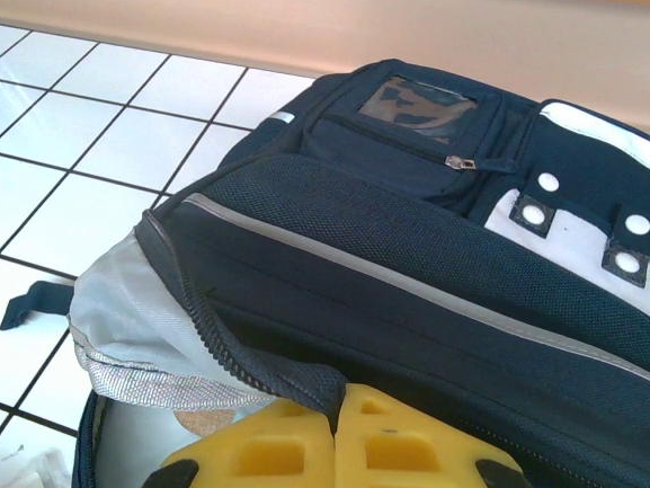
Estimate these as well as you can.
> What's the distance from my viewpoint to pixel (270, 470)?
a. 0.024 m b. 0.042 m c. 0.072 m
c
> What's the distance from my viewpoint to pixel (639, 140)?
a. 0.641 m b. 1.287 m c. 0.319 m d. 0.159 m
c
> What's the distance from my viewpoint to pixel (25, 365)?
a. 0.310 m b. 0.141 m
a
> What's the distance from my viewpoint to pixel (533, 221)?
a. 0.271 m b. 0.524 m
a
> What's the distance from my viewpoint to pixel (368, 126)?
a. 0.092 m b. 0.172 m c. 0.321 m d. 0.598 m
c
> What's the distance from my viewpoint to pixel (514, 134)?
a. 0.657 m b. 0.321 m
b
